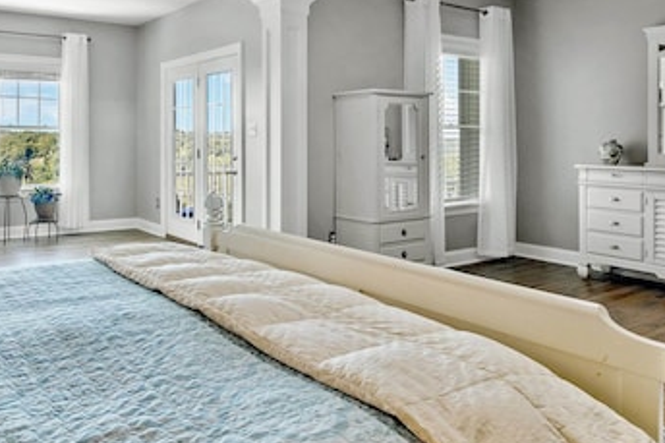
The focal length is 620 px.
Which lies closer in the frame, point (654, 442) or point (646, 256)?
point (654, 442)

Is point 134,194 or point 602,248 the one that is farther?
point 134,194

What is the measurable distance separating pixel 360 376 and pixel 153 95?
6.17 m

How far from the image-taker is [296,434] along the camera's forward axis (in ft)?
3.49

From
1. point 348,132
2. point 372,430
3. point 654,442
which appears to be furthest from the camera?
point 348,132

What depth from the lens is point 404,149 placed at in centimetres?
483

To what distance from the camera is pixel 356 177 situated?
15.4 feet

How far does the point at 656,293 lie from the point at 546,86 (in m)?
2.05

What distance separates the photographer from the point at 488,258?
19.8ft

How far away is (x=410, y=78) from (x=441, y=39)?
1.75ft

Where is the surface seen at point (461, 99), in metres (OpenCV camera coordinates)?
(1.16, -1.14, 5.87)

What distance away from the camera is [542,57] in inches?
236

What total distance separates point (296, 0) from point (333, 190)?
1.46 meters

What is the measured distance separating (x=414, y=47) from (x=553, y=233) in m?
2.19

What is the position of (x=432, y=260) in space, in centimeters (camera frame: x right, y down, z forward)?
(79, 30, 533)

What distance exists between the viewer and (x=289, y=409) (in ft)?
3.77

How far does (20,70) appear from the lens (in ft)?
20.8

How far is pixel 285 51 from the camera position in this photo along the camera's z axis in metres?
4.34

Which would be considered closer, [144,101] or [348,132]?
[348,132]

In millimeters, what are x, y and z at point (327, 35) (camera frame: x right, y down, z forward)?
(-43, -1438, 4701)

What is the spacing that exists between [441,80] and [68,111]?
4.07 meters

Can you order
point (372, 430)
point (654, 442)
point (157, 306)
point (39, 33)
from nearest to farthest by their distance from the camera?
point (372, 430) → point (654, 442) → point (157, 306) → point (39, 33)

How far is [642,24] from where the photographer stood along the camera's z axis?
5366mm
